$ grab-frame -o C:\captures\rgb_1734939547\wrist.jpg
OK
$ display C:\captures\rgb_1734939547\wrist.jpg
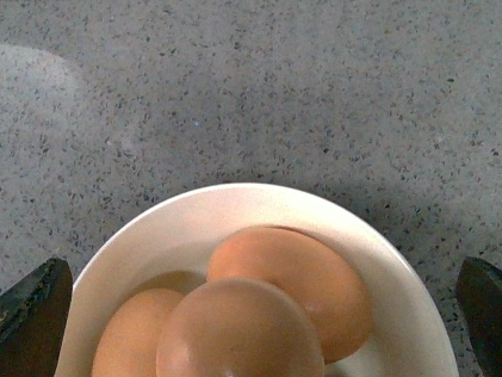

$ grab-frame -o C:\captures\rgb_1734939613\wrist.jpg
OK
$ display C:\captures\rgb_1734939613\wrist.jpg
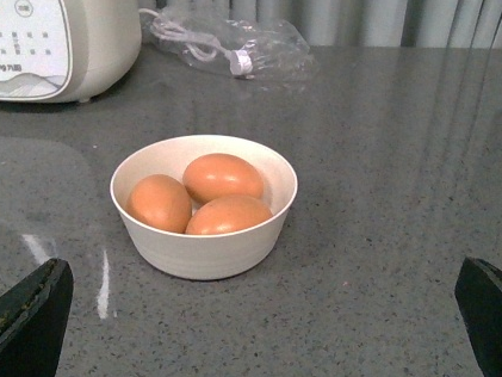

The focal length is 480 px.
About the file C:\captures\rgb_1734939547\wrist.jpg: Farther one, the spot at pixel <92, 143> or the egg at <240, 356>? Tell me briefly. The spot at pixel <92, 143>.
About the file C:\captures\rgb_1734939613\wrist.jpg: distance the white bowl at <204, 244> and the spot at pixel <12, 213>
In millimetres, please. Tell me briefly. 173 millimeters
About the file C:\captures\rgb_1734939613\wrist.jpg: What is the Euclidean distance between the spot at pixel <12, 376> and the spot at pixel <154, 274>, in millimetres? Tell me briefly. Estimated: 224 millimeters.
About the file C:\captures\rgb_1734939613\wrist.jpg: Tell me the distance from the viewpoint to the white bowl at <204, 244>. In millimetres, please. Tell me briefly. 262 millimeters.
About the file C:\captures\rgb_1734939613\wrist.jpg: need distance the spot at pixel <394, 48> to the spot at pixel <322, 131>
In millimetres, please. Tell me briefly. It comes to 325 millimeters.
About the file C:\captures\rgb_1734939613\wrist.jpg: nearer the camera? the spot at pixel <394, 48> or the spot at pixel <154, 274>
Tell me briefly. The spot at pixel <154, 274> is nearer.
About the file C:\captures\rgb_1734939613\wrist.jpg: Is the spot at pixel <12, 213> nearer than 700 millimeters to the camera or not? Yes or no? yes
